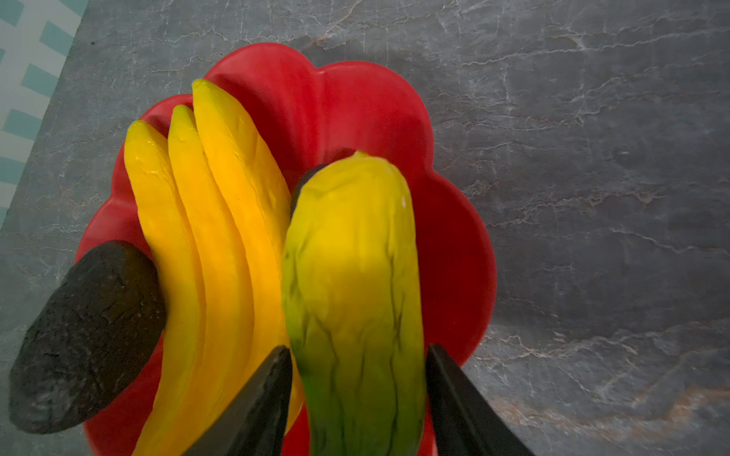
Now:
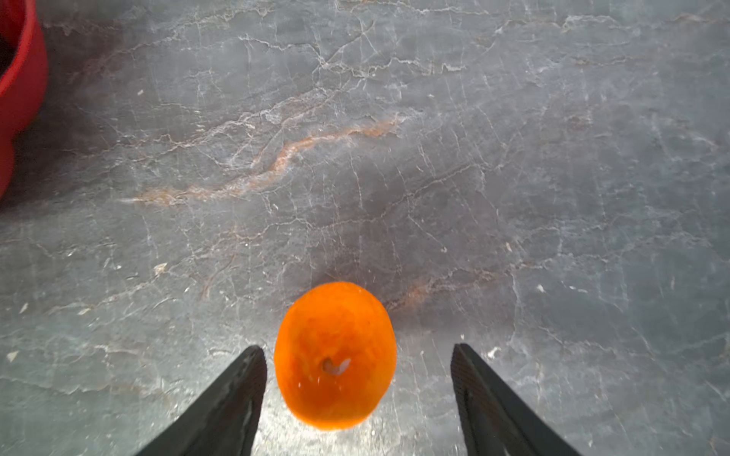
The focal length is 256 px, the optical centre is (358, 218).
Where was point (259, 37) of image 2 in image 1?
[641, 231]
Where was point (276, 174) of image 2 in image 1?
[675, 428]
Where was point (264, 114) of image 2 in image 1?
[651, 337]
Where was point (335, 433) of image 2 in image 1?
out of view
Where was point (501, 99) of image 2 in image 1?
out of view
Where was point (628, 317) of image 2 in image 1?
out of view
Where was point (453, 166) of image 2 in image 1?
out of view
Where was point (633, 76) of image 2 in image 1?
out of view
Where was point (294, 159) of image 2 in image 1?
[706, 414]
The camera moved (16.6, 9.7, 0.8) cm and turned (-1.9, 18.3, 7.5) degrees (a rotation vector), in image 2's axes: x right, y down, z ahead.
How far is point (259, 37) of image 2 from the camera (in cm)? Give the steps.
Same point in image 1: (641, 231)
Lens distortion: small, but non-square pixels can throw off triangulation
Estimated depth ≈ 16.9 cm
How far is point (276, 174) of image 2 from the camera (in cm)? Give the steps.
Same point in image 1: (675, 428)
Lens distortion: small, but non-square pixels can throw off triangulation
Estimated depth ≈ 15.9 cm
